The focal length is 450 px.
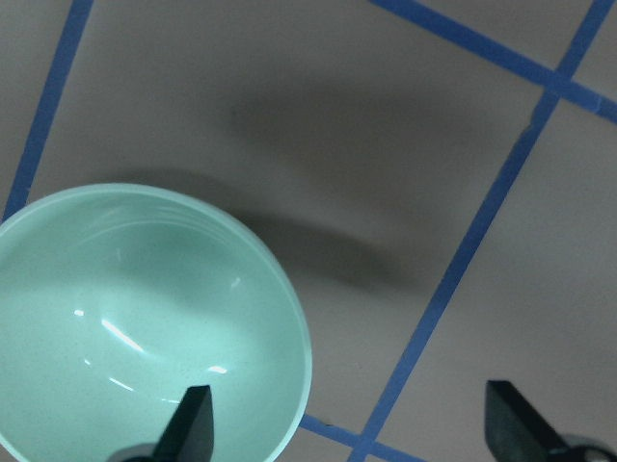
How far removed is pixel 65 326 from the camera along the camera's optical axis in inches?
8.63

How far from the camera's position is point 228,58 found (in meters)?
0.220

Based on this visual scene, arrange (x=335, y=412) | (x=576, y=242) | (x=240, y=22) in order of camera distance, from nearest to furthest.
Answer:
(x=240, y=22), (x=576, y=242), (x=335, y=412)

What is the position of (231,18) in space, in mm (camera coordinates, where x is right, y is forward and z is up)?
(-38, 216, 104)

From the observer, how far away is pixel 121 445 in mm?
219

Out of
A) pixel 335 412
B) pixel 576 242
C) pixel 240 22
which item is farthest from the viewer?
pixel 335 412

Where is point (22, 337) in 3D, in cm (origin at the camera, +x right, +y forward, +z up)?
(-13.3, 20.6, -4.8)

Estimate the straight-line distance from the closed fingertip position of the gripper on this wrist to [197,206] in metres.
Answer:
0.087

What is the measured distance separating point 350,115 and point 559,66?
0.346 ft

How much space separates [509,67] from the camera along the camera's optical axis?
0.719 feet

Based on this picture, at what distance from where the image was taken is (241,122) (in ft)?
0.740

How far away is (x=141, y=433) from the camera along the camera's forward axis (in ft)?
0.739

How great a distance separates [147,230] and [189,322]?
0.053m

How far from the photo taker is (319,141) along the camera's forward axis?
227mm

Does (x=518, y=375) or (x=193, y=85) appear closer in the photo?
(x=193, y=85)

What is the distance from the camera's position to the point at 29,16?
0.216 meters

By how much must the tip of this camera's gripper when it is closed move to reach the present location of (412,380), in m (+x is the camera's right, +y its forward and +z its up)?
(0.045, 0.094, -0.027)

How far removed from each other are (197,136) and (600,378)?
0.846ft

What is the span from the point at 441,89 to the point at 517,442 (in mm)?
163

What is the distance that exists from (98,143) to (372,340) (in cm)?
17.9

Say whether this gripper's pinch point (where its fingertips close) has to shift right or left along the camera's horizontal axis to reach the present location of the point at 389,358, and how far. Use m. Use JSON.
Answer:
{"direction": "right", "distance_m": 0.032}

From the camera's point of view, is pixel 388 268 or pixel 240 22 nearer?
pixel 240 22

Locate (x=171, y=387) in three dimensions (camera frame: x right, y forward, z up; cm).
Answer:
(-7.4, 23.7, -8.2)

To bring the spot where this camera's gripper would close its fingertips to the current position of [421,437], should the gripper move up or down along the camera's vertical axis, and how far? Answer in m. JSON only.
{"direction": "down", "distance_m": 0.063}

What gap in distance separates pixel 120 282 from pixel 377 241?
0.441ft

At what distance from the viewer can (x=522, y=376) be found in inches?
9.90

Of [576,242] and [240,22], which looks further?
[576,242]
